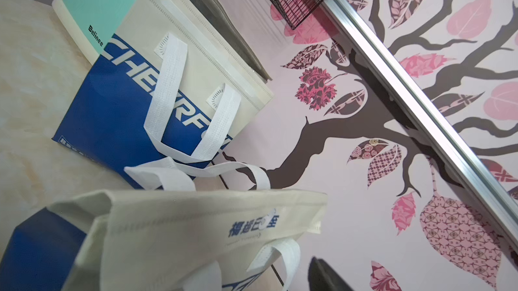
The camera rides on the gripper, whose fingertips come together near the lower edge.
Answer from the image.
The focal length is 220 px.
Query: How far must the arm move sideways so the gripper is aligned with the white handle near (175,54), in inches?
Result: 2.6 inches left
Query: Project the fingertip-to-white handle near (175,54) vector onto the approach axis: how long is it, in inches?
Result: 8.1 inches
Query: Tell me how much farther the gripper must advance to line up with the bag near (132,121). In inches, please.
Result: 8.5 inches
Query: Would you say the bag near (132,121) is left or right of the gripper?
Result: left
Query: wrist camera vertical offset from the gripper axis to the white handle near (175,54)
In inches, please.
Result: 2.6 inches up
